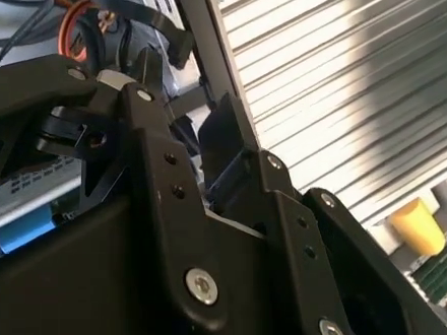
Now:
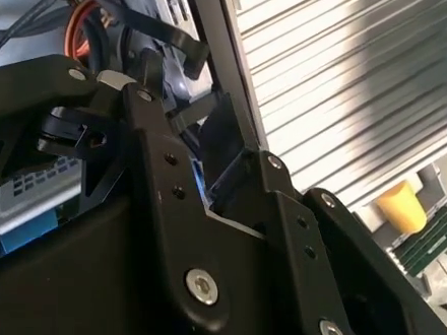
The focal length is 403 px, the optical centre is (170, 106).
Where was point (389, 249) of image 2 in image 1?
[407, 272]
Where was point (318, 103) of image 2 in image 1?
[323, 115]
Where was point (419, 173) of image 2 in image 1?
[433, 190]
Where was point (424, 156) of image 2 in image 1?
[437, 172]
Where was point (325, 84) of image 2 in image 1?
[329, 97]
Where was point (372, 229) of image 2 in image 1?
[388, 252]
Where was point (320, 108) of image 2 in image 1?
[325, 120]
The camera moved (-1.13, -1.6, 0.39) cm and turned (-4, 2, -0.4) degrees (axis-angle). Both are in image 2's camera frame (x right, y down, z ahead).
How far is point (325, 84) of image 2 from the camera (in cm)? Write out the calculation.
In image 1: (329, 97)
Lens distortion: small
Without the rotation = (329, 97) rotated by (4, -2, 0.4) degrees = (314, 70)
Shift in y = 70 − 84 = -14 px
Pixels from centre = 70 − 106 = -36 px
Depth = (focal length × move down − pixels from centre × move ahead) ÷ shift = (403 × (-1.6) − (-36) × 0.39) ÷ (-14) = (-644.8 − (-14.04)) ÷ (-14) = -630.76 ÷ (-14) = 45.1 cm
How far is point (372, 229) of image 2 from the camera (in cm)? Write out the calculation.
In image 1: (388, 252)
Lens distortion: small
Without the rotation = (388, 252) rotated by (4, -2, 0.4) degrees = (365, 220)
Shift in y = 220 − 229 = -9 px, too small to triangulate
Estimated depth ≈ 75.7 cm
